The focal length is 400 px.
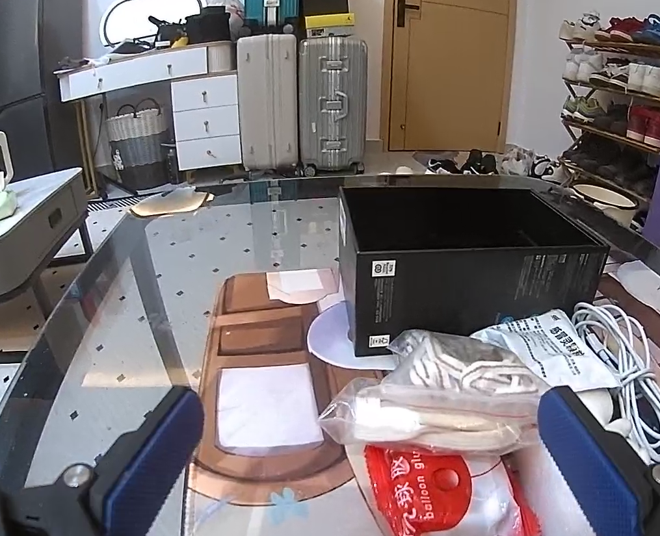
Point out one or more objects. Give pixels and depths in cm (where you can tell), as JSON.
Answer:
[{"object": "glass table", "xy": [127, 329]}, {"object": "coiled white cable", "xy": [641, 394]}, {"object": "white printed pouch", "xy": [556, 348], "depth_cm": 20.4}, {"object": "shoe rack", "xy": [621, 101], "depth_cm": 135.0}, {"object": "open black box", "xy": [465, 264], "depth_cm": 22.2}]

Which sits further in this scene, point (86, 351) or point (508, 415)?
point (86, 351)

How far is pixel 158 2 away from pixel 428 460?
2524 mm

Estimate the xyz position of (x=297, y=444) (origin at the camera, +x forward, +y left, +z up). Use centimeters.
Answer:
(19.1, 1.8, -9.0)

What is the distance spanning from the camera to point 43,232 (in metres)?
0.900

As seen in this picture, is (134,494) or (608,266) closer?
(134,494)

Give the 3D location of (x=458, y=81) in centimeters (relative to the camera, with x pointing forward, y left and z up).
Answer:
(236.3, -82.7, 125.4)

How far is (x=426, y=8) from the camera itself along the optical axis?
2088 mm

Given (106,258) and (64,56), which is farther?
(64,56)

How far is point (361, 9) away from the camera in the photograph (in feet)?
6.771

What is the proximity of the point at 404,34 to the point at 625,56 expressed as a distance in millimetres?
1363

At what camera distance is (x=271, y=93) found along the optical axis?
1837 millimetres

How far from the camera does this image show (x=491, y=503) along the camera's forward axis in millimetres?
133

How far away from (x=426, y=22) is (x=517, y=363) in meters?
2.602

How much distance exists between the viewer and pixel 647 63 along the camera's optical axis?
1.103 meters

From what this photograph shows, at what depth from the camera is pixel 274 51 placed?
68.06 inches

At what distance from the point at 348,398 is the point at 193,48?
200.2cm

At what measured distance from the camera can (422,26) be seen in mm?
2153
